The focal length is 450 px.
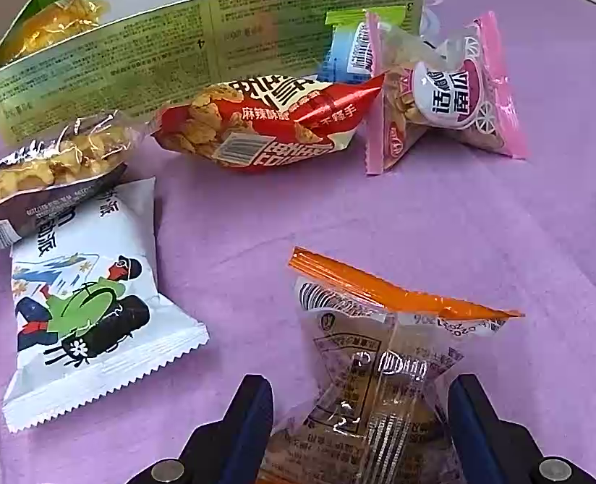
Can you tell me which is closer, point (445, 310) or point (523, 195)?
point (445, 310)

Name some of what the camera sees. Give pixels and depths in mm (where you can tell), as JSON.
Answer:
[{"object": "orange-edged clear snack packet", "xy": [381, 393]}, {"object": "green open box", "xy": [215, 31], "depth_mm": 229}, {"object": "dark puffed-snack bag", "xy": [27, 183], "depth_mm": 143}, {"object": "pink packet", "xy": [446, 96], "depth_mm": 180}, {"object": "red packet", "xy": [265, 125], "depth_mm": 161}, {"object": "white packet", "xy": [92, 299], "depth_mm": 134}]

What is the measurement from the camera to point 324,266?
0.415ft

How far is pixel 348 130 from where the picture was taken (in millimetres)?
183

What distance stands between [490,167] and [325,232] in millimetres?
93

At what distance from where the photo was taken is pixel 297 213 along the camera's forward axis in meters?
0.194

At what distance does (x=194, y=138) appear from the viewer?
0.174 meters

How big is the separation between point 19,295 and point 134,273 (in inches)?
1.97

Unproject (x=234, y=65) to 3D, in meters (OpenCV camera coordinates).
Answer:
(-0.040, -0.105, 0.250)

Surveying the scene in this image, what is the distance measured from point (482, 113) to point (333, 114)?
73 millimetres

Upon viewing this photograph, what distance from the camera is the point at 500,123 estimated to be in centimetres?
20.2

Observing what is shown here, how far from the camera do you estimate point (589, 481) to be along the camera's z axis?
0.199ft

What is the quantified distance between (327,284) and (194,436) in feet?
0.182

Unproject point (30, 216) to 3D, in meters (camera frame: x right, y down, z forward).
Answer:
(-0.104, -0.011, 0.150)

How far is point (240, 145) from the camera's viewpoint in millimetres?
176

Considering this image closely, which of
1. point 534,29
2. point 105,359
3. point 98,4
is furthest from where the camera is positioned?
point 534,29

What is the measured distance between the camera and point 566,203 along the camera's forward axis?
188 mm

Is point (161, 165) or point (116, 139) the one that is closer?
point (116, 139)
